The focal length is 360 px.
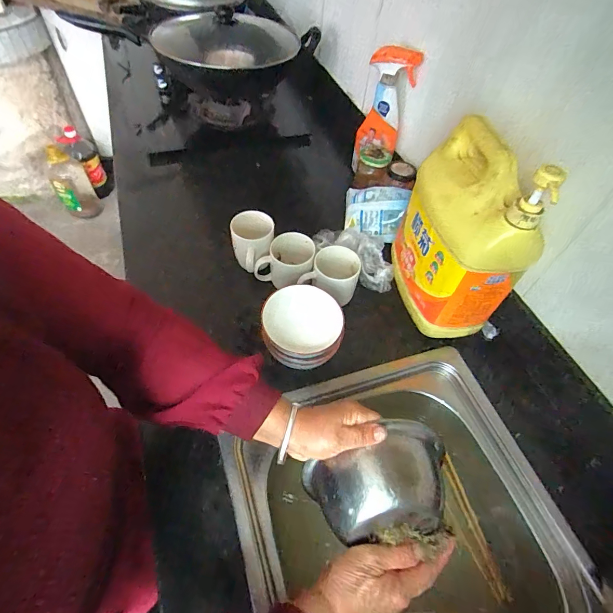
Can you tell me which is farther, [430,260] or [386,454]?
[430,260]

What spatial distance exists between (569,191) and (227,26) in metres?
0.81

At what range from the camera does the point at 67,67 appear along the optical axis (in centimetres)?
151.9

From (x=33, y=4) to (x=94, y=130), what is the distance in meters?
0.48

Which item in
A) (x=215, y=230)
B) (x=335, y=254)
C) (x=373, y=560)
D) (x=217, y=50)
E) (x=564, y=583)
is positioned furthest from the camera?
(x=217, y=50)

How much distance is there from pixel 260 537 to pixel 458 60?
3.844ft

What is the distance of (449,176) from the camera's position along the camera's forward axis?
19.69 inches

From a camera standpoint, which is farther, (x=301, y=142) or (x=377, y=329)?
(x=301, y=142)

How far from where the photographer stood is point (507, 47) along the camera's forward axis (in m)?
0.90

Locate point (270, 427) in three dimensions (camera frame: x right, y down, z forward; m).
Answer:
(-0.038, 0.126, 0.380)

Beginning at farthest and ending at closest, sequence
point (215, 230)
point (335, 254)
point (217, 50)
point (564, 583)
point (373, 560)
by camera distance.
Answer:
1. point (217, 50)
2. point (215, 230)
3. point (335, 254)
4. point (564, 583)
5. point (373, 560)

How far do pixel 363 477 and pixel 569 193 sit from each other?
41.6 cm

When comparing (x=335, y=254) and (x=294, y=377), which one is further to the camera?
(x=335, y=254)

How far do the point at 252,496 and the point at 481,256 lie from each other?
41.7 centimetres

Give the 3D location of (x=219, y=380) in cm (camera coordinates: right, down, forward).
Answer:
(-8.7, 7.3, 36.3)

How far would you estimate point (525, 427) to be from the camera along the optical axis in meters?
0.56

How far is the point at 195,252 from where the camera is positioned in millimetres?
692

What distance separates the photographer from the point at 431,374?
1.895ft

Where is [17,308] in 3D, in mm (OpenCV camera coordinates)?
(-172, 1, 218)

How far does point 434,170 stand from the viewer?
52.7 cm

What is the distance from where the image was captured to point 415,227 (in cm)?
56.0

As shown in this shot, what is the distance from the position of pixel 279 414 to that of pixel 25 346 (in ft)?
0.75

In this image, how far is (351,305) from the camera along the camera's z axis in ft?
2.13
